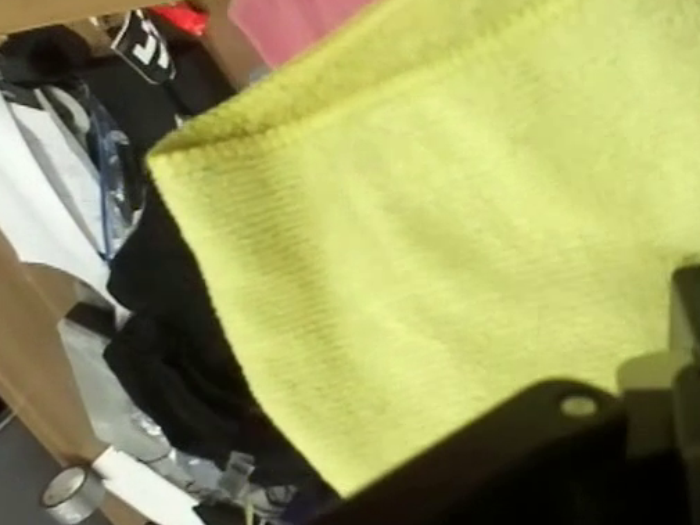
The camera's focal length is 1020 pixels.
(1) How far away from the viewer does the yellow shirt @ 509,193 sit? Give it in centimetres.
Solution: Roughly 16.9 centimetres from the viewpoint.
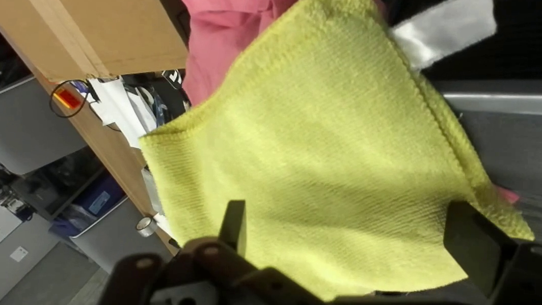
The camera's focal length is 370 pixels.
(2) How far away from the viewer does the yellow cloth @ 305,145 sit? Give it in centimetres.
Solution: Roughly 16.2 centimetres from the viewpoint.
